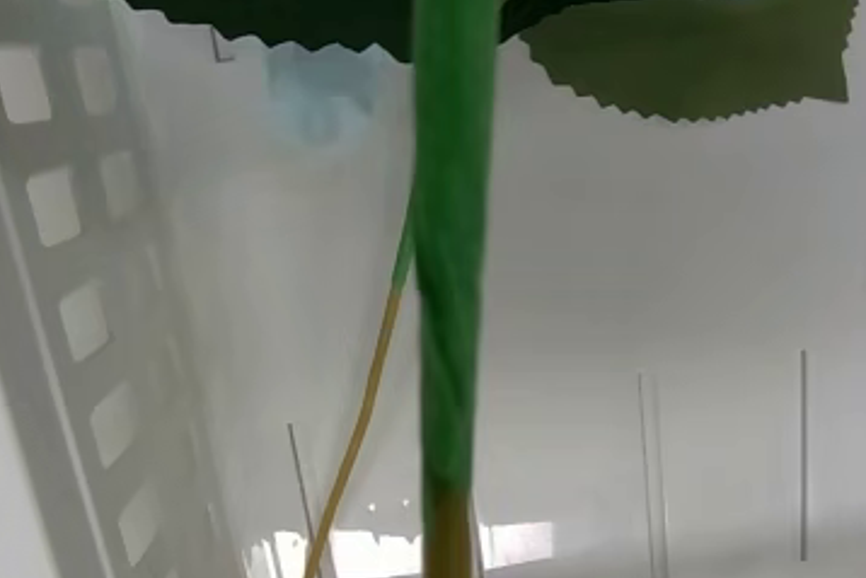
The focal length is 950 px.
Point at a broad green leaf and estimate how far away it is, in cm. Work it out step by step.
Pixel: (678, 54)
Endpoints: (576, 91), (853, 14)
Size in pixels = sqrt((853 - 576)^2 + (91 - 14)^2) = 288 px
Actual size ≈ 7.7 cm
Depth = focal length * actual size / size in pixels = 950 * 7.7 / 288 = 25.4 cm
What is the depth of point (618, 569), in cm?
31.3
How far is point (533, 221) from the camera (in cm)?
27.3
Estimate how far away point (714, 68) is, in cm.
25.8
